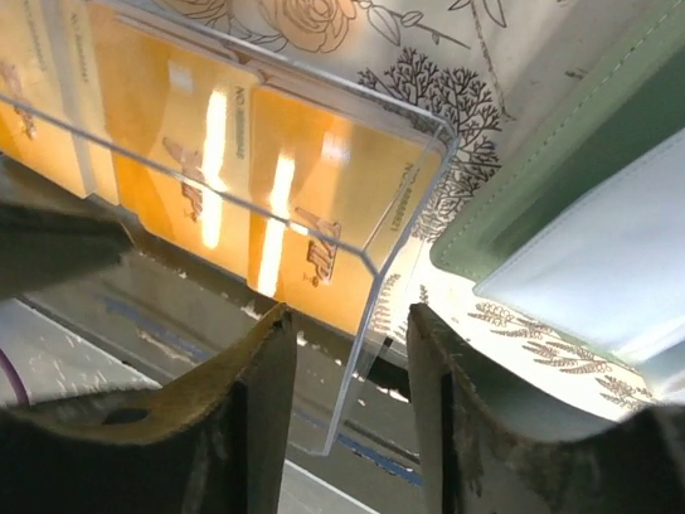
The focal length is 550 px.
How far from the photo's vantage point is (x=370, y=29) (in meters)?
0.144

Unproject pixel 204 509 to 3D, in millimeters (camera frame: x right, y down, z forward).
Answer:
(-16, 29, 63)

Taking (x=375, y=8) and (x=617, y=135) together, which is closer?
(x=617, y=135)

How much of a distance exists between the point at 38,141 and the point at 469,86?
174 mm

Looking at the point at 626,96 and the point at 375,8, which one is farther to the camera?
the point at 375,8

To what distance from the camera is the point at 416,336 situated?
133 millimetres

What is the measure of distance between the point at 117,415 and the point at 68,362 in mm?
371

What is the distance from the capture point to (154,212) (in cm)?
21.5

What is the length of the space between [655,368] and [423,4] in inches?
4.81

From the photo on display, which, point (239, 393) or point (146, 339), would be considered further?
point (146, 339)

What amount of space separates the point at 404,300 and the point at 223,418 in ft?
0.450

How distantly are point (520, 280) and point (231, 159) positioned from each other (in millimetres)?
96

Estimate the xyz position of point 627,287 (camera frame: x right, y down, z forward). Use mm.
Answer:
(75, 8, 141)

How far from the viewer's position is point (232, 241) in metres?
0.203

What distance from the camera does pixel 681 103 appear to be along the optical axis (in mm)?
106

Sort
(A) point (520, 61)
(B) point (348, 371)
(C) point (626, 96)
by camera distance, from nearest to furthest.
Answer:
(C) point (626, 96), (A) point (520, 61), (B) point (348, 371)

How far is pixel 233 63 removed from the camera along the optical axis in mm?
153

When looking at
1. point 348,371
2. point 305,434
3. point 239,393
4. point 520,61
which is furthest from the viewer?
point 305,434

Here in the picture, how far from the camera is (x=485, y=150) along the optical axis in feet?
0.497

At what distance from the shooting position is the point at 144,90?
17.3 cm

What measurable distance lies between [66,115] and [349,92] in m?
0.111

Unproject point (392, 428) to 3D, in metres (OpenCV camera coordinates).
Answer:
(0.024, 0.084, 0.267)

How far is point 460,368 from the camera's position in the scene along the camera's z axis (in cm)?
9.5
